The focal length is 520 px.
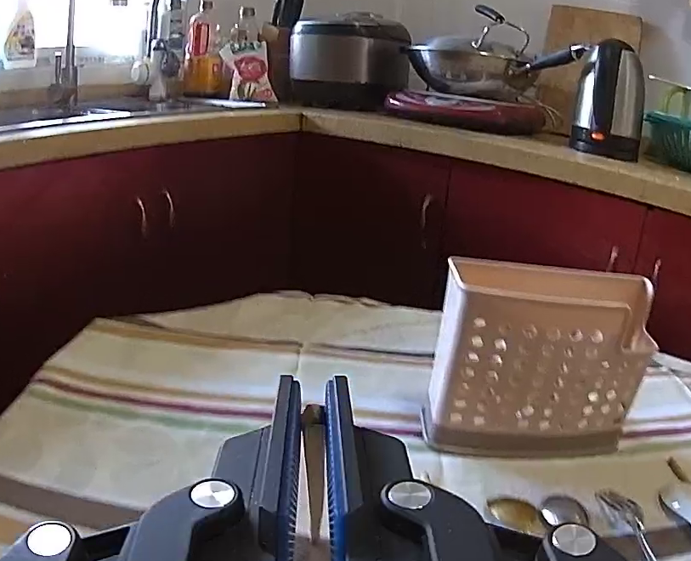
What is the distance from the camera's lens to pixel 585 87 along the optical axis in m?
0.871

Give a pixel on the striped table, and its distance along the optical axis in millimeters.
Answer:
(161,439), 387 millimeters

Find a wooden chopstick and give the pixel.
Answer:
(312,464)

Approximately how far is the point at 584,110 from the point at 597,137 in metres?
0.059

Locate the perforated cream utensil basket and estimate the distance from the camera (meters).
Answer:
(535, 371), 0.375 meters

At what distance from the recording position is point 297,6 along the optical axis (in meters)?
1.313

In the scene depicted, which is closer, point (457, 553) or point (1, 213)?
point (457, 553)

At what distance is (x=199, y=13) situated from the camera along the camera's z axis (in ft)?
4.080

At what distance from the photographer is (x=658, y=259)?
2.436 ft

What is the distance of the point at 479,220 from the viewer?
0.911 metres

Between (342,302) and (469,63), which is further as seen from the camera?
(469,63)

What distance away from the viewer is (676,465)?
1.268ft

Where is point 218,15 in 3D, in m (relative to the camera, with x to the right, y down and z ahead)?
(-0.341, -0.728, 1.280)

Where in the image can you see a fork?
(625, 511)

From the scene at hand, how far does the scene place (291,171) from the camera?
1.113 metres

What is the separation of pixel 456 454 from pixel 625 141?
29.96 inches

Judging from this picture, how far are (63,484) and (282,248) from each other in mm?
877

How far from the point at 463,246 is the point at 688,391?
517 millimetres

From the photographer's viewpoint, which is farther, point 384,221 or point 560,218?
point 384,221

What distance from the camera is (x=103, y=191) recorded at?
0.741 meters

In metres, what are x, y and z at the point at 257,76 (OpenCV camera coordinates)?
(-0.222, -0.520, 1.254)

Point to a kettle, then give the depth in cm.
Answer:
[608, 99], 84.2 cm
